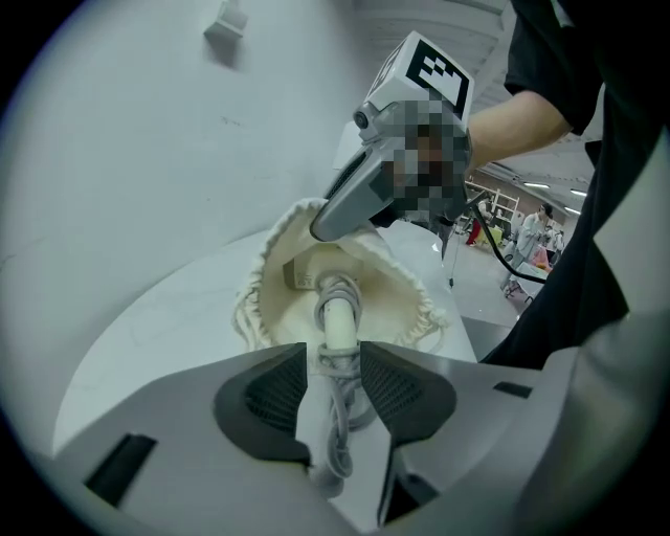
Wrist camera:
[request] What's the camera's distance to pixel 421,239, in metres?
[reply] 0.543 m, roughly.
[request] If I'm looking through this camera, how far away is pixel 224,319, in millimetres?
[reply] Roughly 186 mm from the viewpoint.
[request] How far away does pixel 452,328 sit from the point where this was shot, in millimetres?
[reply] That's 207 mm.
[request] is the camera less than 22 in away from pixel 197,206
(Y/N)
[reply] Y
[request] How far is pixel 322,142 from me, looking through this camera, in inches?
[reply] 25.7 in from the camera.
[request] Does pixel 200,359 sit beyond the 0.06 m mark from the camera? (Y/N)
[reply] Y
